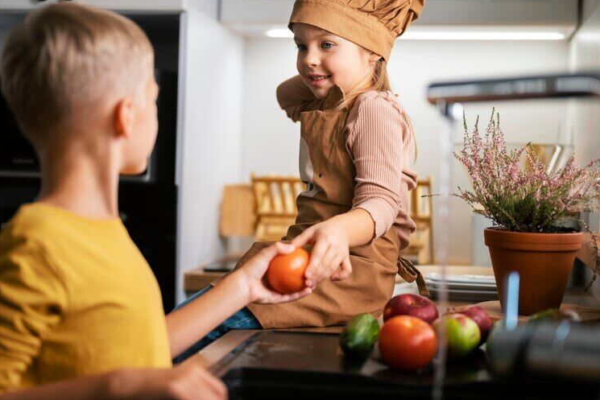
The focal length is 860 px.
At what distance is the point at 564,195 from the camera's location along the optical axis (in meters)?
1.42

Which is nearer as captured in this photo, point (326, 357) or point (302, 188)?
point (326, 357)

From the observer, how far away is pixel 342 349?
3.60ft

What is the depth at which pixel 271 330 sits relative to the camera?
1.31 metres

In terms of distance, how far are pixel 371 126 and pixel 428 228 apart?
1484 millimetres

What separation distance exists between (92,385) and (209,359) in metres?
0.30

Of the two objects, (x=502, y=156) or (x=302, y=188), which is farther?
(x=302, y=188)

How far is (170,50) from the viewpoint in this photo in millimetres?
2842

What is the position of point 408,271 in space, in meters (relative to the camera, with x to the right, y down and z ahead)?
(0.20, 0.13, 1.56)

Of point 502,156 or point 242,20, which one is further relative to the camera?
point 242,20

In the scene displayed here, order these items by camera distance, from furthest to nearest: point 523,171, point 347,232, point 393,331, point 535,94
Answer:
1. point 523,171
2. point 347,232
3. point 393,331
4. point 535,94

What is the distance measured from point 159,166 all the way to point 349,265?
1.31 m

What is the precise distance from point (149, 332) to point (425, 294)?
2.62 feet

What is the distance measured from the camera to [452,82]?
71 centimetres

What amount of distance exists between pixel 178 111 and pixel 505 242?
3.95 feet

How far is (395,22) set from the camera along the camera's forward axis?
1559mm

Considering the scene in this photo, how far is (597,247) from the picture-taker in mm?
1407

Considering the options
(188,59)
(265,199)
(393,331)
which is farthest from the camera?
(265,199)

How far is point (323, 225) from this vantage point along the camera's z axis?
46.0 inches

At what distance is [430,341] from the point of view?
3.35 ft

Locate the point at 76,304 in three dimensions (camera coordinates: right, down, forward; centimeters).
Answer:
(-21, 10, 79)

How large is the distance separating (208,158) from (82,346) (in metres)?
1.84

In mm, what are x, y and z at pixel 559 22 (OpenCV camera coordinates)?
(751, -516, 2496)
